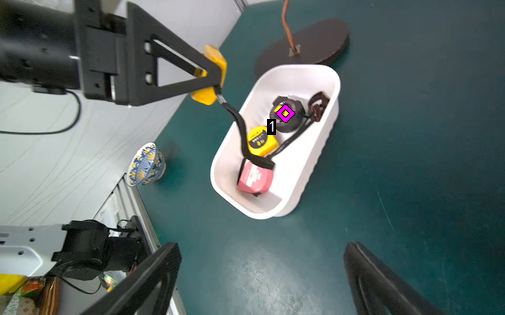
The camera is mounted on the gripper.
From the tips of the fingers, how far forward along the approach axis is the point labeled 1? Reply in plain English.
248 mm forward.
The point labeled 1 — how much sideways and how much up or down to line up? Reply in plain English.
49 mm to the right and 8 mm up, then it's aligned.
